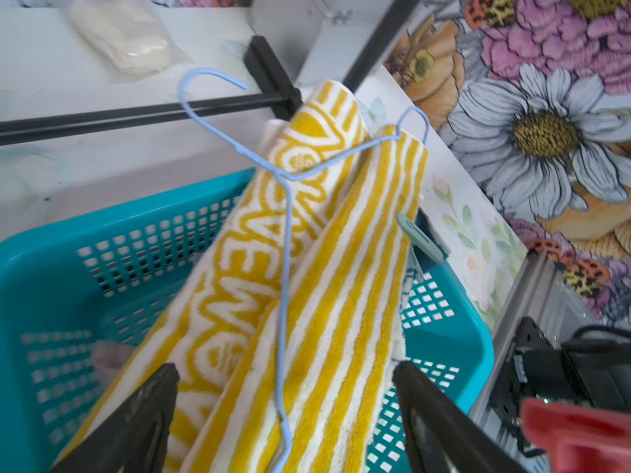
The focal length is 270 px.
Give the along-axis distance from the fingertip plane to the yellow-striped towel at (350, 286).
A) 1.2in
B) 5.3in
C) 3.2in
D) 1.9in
C) 3.2in
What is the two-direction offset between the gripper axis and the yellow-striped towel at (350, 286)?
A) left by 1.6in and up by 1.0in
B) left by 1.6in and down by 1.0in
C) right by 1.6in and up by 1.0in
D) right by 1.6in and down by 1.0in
D) right by 1.6in and down by 1.0in
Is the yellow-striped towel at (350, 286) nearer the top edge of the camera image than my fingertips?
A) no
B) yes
B) yes
